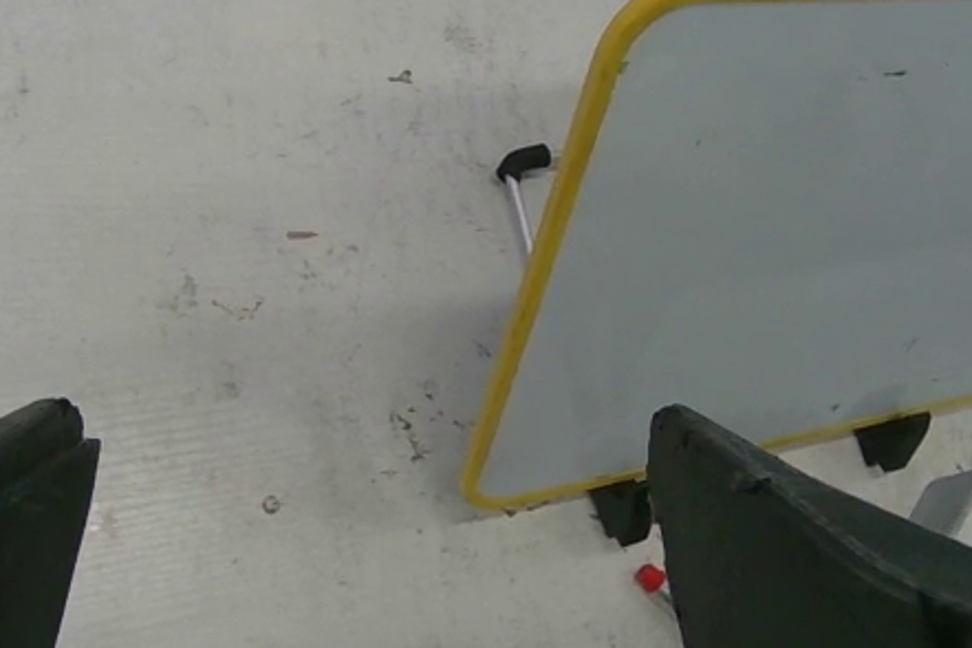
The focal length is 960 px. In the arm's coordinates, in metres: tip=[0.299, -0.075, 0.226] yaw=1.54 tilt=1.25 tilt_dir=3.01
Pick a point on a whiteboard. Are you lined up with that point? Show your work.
Whiteboard: at (891, 157)
Spot straight below the gripper: (211, 556)
Error right in the image ≈ 0.172 m
Error up in the image ≈ 0.104 m
Image right, in the arm's axes = (cos(yaw), sin(yaw)) = (cos(1.54), sin(1.54)) = (0.031, 1.000)
Image up, in the arm's axes = (-sin(yaw), cos(yaw)) = (-1.000, 0.031)
Move = error right × image right + error up × image up = 0.172 × (0.031, 1.000) + 0.104 × (-1.000, 0.031) = (-0.099, 0.175) m
Target = tip + move = (0.299, -0.075) + (-0.099, 0.175) = (0.200, 0.100) m
Length of the move = √((-0.099)² + 0.175²) = 0.201 m
Lined up (within 0.02 m)? 0.201 ≥ 0.02, so no
